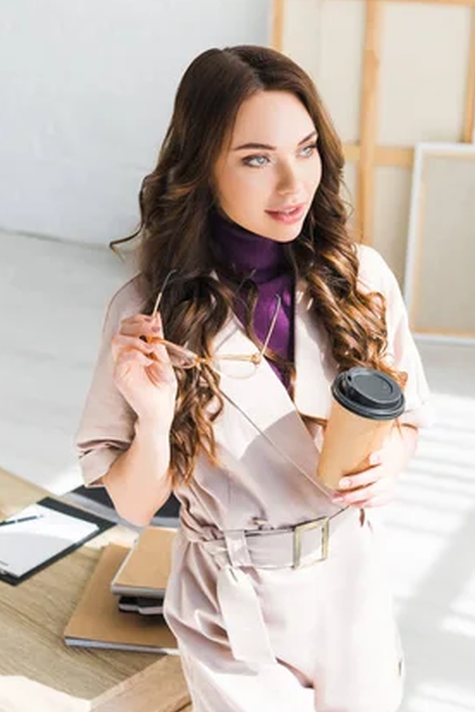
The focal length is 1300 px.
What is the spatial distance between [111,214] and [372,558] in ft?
14.8

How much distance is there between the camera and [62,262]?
615 centimetres

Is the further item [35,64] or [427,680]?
[35,64]

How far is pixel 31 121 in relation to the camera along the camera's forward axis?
20.8ft

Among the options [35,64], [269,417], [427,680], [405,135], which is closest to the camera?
[269,417]

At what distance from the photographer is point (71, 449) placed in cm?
433

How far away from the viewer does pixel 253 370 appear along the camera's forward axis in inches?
72.5

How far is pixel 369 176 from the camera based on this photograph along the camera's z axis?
5336mm

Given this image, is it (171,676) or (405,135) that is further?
(405,135)

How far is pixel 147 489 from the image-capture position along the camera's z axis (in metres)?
1.83

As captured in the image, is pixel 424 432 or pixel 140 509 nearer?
pixel 140 509

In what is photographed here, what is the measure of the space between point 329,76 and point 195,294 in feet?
11.8

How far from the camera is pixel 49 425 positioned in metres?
4.51

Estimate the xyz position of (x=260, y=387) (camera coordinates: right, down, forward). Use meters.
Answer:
(0.03, 0.05, 1.84)

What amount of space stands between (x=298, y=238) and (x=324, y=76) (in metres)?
3.47

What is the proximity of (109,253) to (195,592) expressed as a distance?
4555mm

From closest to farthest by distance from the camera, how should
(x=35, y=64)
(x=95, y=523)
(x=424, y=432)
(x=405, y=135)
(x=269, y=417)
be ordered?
(x=269, y=417) < (x=95, y=523) < (x=424, y=432) < (x=405, y=135) < (x=35, y=64)

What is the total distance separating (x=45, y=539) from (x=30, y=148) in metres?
4.24

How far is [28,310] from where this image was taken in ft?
18.3

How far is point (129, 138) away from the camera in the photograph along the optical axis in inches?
239

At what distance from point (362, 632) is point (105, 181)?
4.58 meters

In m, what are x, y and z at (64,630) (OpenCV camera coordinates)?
(-0.29, 0.45, 2.14)

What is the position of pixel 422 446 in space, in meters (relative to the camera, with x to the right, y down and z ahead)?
(0.63, 0.31, 4.37)
